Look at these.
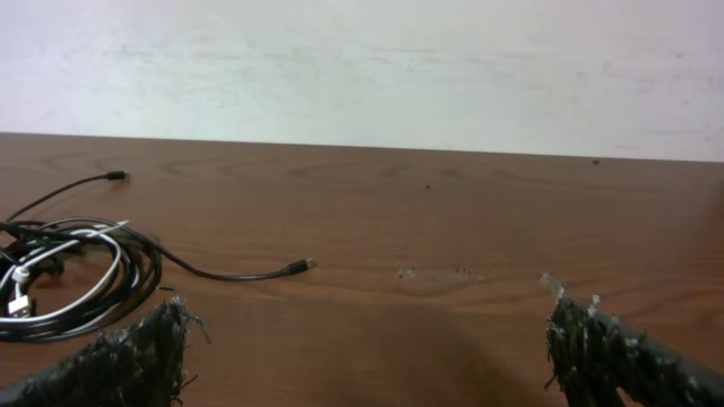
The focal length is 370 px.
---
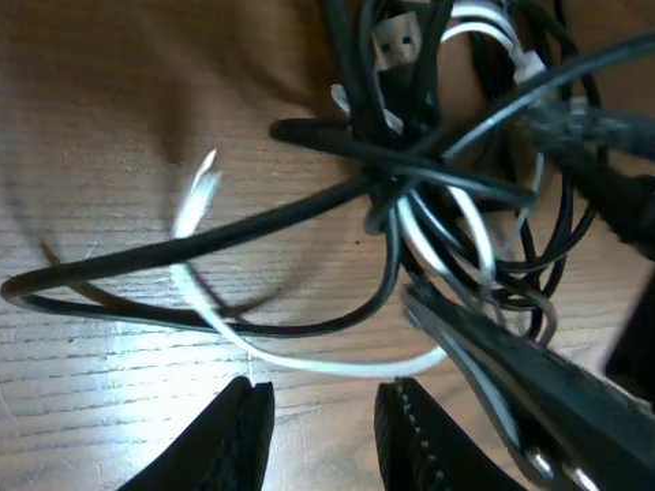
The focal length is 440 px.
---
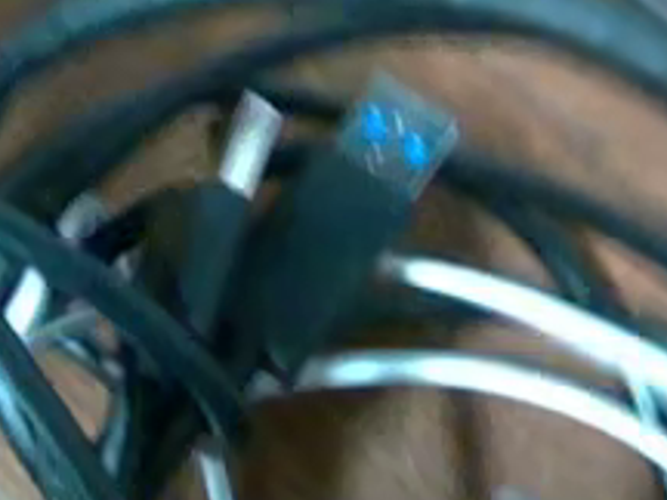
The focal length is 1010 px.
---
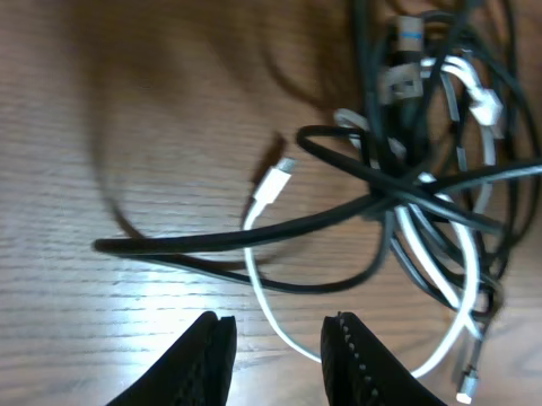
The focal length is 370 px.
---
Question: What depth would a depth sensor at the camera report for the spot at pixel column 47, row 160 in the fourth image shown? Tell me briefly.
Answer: 14.3 centimeters, roughly.

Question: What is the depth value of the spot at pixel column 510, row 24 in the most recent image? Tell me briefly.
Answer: 19.4 centimeters from the camera.

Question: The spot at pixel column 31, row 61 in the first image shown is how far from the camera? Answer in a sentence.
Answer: Its depth is about 57.3 centimeters.

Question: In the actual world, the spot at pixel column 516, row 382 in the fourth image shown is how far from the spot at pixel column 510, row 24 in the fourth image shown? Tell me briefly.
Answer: Just about 28.8 centimeters.

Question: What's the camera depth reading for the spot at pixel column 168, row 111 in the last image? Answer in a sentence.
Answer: It's 15.3 centimeters away.

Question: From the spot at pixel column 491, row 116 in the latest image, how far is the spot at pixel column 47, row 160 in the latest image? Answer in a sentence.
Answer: The distance is about 21.9 centimeters.

